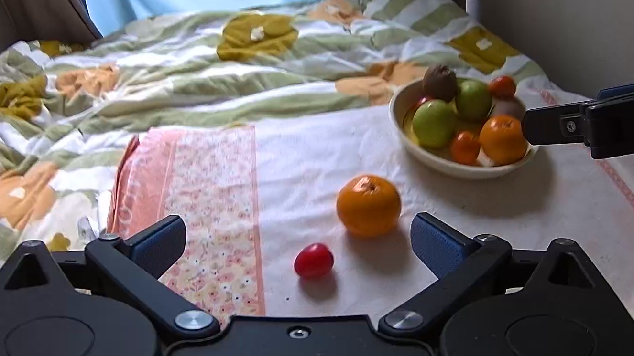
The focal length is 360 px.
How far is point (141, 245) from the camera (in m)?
0.107
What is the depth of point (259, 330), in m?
0.061
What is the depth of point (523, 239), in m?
0.295
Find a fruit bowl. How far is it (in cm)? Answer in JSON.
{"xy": [406, 97], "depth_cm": 45.9}
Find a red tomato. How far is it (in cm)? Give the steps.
Location: (313, 261)
Edge pixels: (294, 269), (332, 254)
Size in pixels = √((332 - 294)² + (269 - 254)²) = 41 px
Actual size ≈ 3.5 cm
Depth = focal length · actual size / size in pixels = 360 · 3.5 / 41 = 30.7 cm
